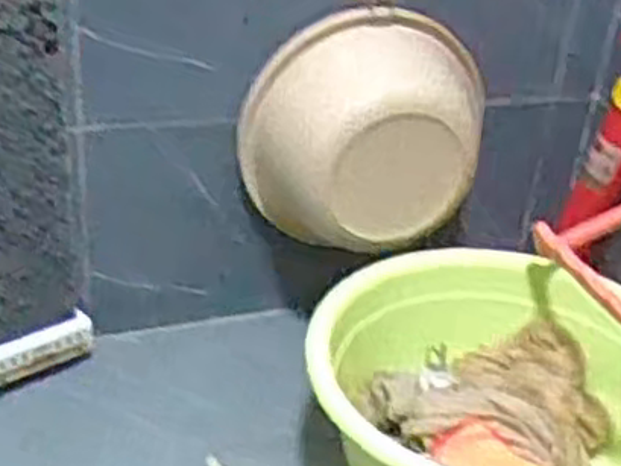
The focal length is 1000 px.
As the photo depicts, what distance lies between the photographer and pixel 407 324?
3.697ft

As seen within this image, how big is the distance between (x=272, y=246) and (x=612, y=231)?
402 mm

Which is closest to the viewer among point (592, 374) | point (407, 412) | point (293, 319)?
point (407, 412)

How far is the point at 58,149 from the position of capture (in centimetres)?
107.6

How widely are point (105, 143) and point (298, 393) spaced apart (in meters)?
0.356

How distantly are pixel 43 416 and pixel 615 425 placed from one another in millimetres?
638

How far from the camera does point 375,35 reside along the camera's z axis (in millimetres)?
1118

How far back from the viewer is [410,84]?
112.1 centimetres

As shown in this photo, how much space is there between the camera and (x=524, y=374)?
1.087 metres

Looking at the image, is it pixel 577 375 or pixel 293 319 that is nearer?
pixel 577 375

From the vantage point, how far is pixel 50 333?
1148 millimetres

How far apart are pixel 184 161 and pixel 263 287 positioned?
8.08 inches

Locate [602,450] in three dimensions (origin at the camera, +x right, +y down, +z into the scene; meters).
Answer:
(0.325, 0.243, 1.105)

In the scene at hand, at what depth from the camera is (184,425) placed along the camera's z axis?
110.4cm

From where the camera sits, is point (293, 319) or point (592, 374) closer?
point (592, 374)

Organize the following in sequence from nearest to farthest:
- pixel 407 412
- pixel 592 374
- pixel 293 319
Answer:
1. pixel 407 412
2. pixel 592 374
3. pixel 293 319

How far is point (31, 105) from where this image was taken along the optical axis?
3.369 ft

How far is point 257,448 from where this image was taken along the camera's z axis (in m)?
1.083

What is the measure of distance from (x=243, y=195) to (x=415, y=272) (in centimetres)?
22.8

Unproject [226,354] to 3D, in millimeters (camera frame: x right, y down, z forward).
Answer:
(-102, 149, 1210)

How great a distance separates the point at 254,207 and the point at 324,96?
17.1cm

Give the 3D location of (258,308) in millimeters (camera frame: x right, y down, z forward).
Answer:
(-66, 98, 1270)
